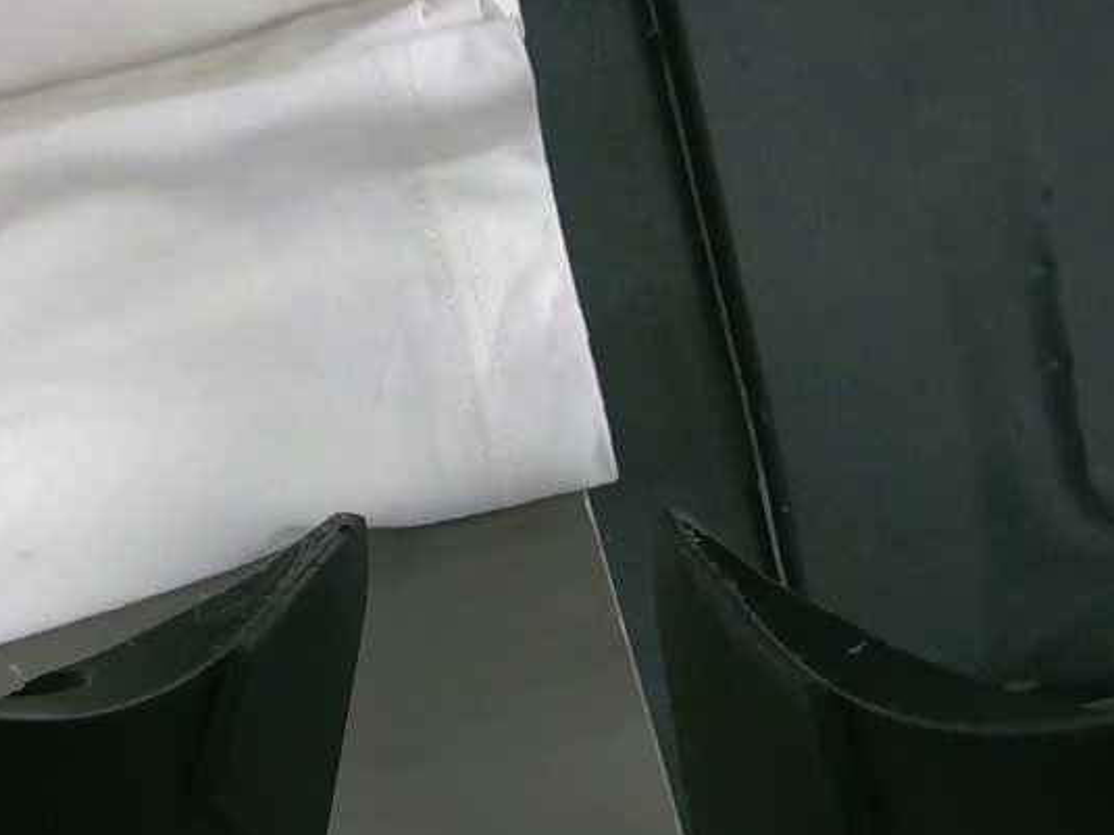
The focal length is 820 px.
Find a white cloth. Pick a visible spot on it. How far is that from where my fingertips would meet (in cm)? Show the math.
Where the fingertips would meet: pixel (507, 535), depth ≈ 14.9 cm
White cloth: pixel (161, 315), depth ≈ 16.9 cm
Forward = object depth − fingertip depth = 16.9 − 14.9 = 2.0 cm
Right of the fingertips ≈ -7.2 cm
Down from the fingertips ≈ -4.3 cm
Distance = √(forward² + right² + down²) = √(2.0² + (-7.2)² + (-4.3)²) = 8.6 cm
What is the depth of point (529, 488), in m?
0.175
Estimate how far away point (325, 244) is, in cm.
16.6
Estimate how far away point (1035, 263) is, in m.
0.161
